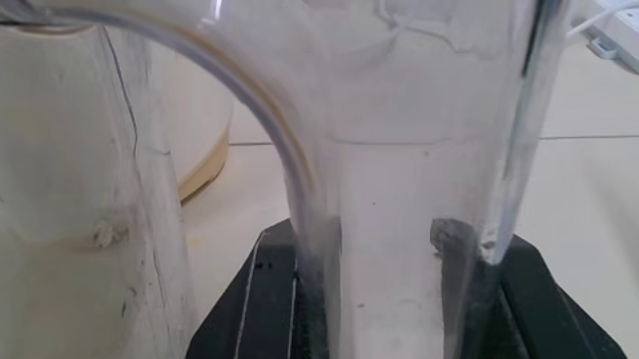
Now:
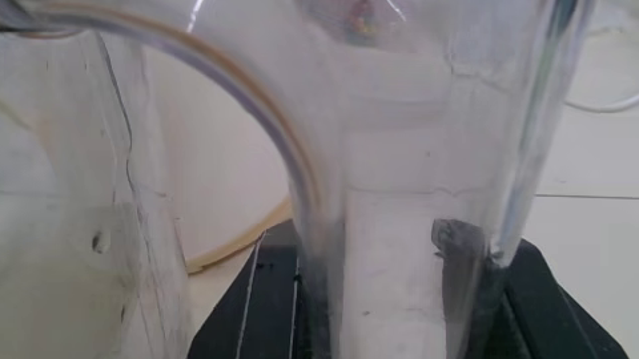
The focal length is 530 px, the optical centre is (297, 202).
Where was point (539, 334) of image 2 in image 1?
on the gripper
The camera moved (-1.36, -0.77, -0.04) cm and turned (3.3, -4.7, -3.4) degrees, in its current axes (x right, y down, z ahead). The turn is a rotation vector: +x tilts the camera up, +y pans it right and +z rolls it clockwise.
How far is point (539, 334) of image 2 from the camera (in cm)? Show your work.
Match in image 1: it moves with the camera, so can't triangulate
Depth by eye ≈ 6.4 cm
